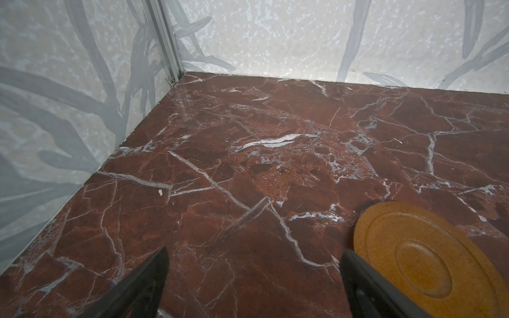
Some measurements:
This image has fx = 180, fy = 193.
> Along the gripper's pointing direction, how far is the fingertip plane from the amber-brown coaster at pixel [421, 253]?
Estimated 4.1 centimeters.
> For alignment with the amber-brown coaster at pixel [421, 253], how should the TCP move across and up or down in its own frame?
To center the amber-brown coaster at pixel [421, 253] on the tool axis, the gripper moves 14.8 centimeters right and 5.1 centimeters down.
